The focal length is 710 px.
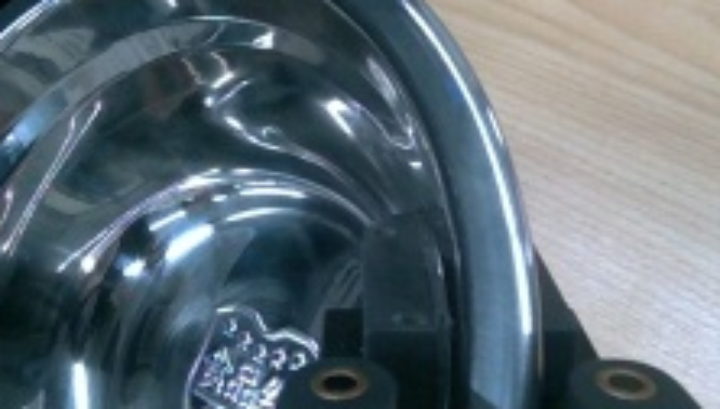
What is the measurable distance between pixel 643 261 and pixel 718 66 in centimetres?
6.0

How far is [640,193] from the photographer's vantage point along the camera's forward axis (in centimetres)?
17.9

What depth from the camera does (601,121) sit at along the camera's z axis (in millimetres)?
195

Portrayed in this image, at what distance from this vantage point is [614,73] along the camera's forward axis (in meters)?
0.202

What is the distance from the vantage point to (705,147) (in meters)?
0.178

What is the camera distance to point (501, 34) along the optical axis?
22.9 centimetres

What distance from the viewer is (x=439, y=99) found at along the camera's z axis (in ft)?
0.295

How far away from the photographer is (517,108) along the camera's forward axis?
0.692ft

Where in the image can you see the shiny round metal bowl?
(131,329)

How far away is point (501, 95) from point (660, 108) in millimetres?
47

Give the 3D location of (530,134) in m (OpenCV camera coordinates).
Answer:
(0.050, -0.020, 0.204)

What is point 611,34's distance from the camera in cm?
20.9

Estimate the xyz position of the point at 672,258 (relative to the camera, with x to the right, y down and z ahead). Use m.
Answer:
(0.076, 0.013, 0.167)
